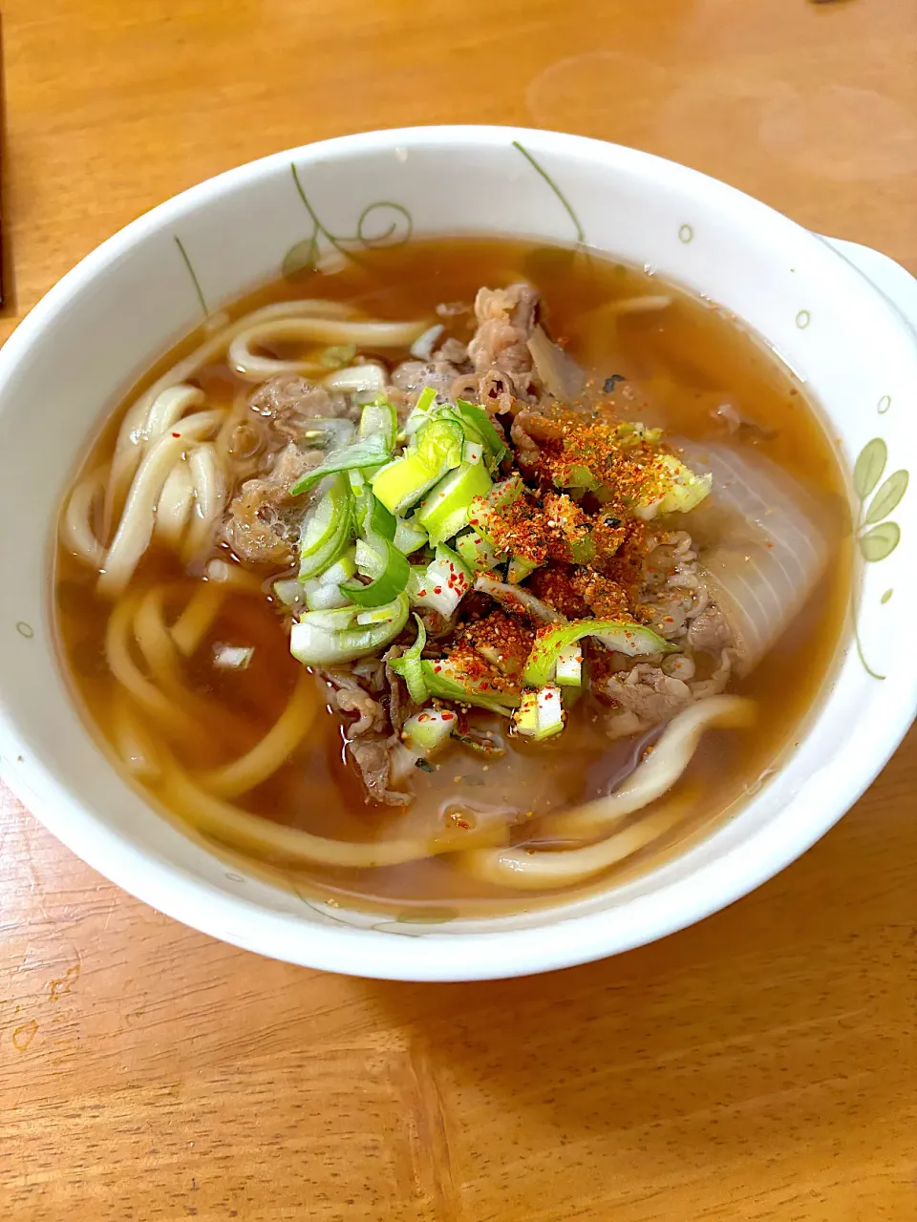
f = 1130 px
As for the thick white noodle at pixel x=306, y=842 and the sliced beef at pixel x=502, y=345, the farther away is the sliced beef.
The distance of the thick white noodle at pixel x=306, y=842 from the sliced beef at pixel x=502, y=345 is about 115 mm.
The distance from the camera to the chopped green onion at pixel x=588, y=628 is 211 mm.
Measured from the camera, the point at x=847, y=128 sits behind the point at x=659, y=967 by 83 mm.
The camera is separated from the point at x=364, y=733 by 222 mm.
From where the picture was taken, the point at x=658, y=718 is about 225 mm away.
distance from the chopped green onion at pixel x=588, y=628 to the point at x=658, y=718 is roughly 28 mm
